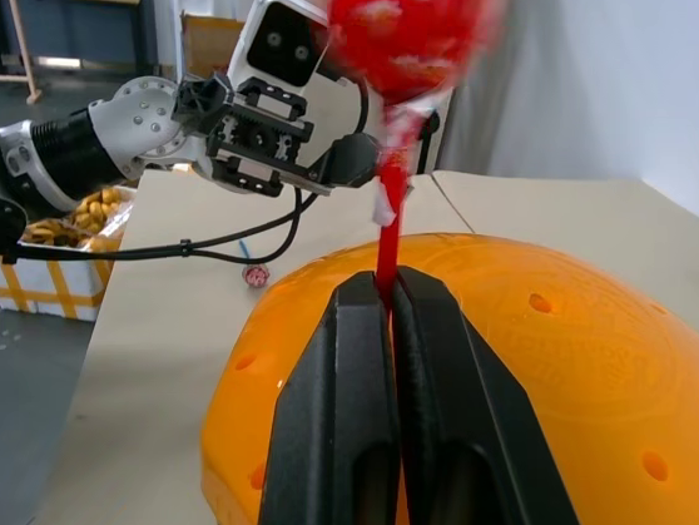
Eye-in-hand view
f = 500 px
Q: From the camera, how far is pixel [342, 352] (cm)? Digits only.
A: 7
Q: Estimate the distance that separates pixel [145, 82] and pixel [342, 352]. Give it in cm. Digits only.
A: 31
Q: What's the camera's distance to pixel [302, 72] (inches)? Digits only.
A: 10
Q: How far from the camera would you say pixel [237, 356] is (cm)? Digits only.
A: 14
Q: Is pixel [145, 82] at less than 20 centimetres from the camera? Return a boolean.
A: false
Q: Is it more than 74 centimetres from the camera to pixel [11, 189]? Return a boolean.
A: false
